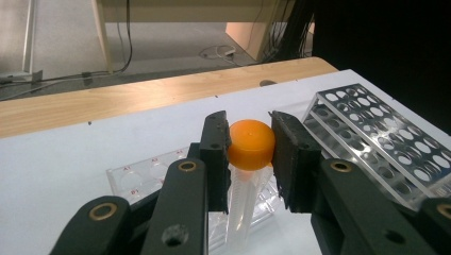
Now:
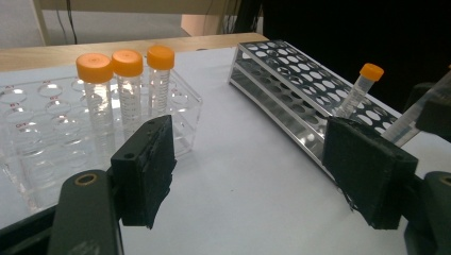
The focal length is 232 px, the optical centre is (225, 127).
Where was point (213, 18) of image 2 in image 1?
[259, 25]
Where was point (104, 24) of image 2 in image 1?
[154, 31]
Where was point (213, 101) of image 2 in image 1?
hidden
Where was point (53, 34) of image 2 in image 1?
[112, 43]
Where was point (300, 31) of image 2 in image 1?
[356, 43]
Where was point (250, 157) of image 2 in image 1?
hidden
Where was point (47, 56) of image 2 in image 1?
[128, 95]
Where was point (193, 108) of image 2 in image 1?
hidden
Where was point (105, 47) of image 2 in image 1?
[176, 82]
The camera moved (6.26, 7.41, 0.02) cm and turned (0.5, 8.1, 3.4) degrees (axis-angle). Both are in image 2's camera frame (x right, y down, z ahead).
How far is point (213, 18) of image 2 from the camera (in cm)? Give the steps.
Match in image 1: (259, 25)
Lens distortion: small
With the camera's turn undone = (259, 25) rotated by (-0.5, -8.1, -3.4) degrees = (220, 27)
Shift in y = 27 − 18 = 9 px, too small to triangulate
Depth by eye ≈ 175.7 cm
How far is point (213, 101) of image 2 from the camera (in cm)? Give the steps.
Match in image 1: hidden, so can't triangulate
Depth by eye ≈ 35.4 cm
